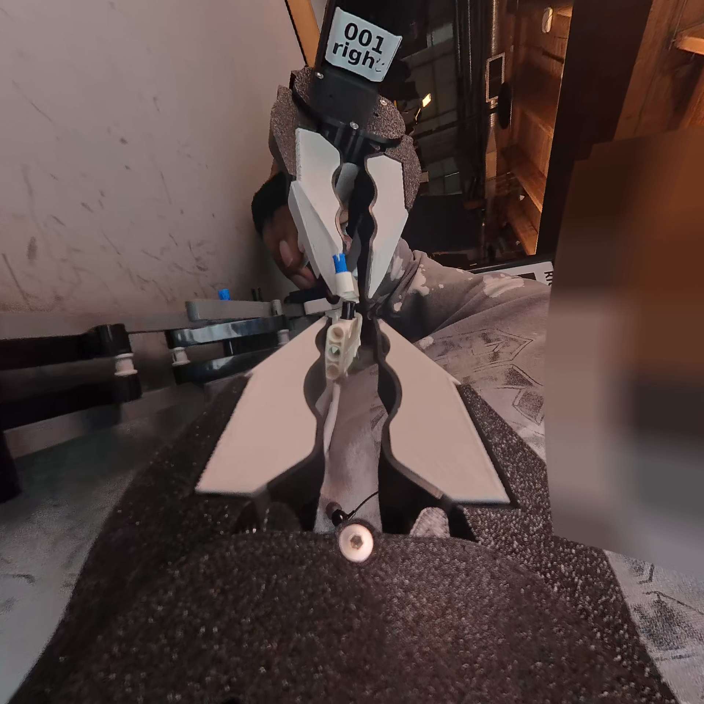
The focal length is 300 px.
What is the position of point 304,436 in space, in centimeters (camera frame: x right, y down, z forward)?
(-1.2, 2.2, 7.6)

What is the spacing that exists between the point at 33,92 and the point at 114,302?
80 mm

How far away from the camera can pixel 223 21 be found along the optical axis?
25.0 centimetres

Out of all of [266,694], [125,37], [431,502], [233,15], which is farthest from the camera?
[233,15]

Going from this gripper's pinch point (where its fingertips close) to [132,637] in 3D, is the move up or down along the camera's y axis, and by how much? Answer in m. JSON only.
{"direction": "down", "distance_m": 0.054}

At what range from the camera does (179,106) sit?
18.4cm

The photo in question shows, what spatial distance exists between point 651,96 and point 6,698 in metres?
4.741

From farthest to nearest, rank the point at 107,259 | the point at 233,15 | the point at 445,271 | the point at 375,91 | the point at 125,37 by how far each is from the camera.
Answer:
the point at 445,271 > the point at 233,15 > the point at 375,91 > the point at 125,37 > the point at 107,259

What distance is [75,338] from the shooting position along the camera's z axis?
9.4 cm

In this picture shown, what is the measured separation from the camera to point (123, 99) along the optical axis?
0.148m

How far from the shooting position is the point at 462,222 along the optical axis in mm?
1186

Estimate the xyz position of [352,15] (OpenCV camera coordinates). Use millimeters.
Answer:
(0, -180, 158)

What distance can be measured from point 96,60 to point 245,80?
17.3 cm

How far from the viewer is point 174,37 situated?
0.620 ft

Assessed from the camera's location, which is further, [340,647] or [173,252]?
[173,252]

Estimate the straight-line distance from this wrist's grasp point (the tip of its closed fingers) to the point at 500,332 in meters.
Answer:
0.236

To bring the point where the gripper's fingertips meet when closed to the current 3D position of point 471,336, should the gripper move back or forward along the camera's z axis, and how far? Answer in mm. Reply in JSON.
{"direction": "forward", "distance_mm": 184}

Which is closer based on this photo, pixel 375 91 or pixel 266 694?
pixel 266 694

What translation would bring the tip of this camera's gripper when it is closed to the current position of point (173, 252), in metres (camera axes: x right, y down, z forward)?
(-0.098, -0.040, 0.009)

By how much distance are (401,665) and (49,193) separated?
0.173 metres

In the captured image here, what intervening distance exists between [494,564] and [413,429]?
0.111ft

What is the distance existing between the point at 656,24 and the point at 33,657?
457.1cm

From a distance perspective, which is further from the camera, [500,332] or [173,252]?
[500,332]

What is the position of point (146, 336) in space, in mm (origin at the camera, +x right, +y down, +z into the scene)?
(-97, -8, 139)

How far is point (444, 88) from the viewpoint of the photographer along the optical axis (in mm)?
4827

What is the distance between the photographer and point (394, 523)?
0.749 feet

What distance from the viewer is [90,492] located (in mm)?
108
